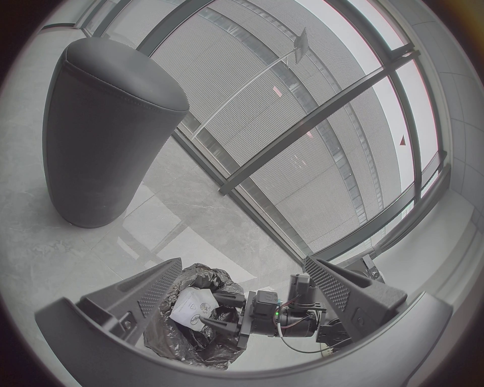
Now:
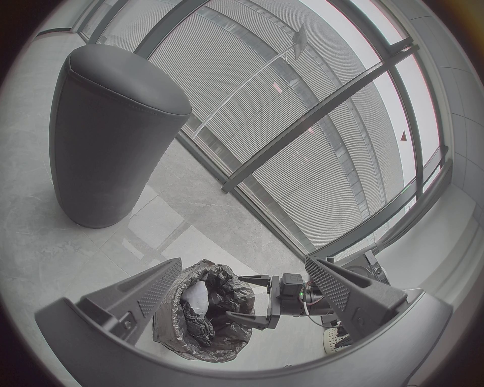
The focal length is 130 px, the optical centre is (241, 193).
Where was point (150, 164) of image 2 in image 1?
[145, 162]
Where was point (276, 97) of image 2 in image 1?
[276, 101]
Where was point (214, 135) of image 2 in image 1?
[213, 137]
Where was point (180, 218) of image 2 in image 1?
[176, 219]
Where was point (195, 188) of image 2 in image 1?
[192, 189]
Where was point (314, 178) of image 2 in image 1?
[312, 182]
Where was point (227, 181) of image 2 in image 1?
[225, 183]
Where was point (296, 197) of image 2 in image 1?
[294, 201]
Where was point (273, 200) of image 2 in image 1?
[270, 204]
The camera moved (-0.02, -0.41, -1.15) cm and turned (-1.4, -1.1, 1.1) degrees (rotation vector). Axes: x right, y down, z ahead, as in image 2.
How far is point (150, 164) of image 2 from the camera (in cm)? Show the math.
Match in image 1: (145, 162)
Lens distortion: too large to triangulate
Depth by eye ~ 25.3 cm
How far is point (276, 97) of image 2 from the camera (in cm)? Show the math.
Match in image 1: (276, 101)
Lens distortion: too large to triangulate
Depth by eye ~ 80.0 cm
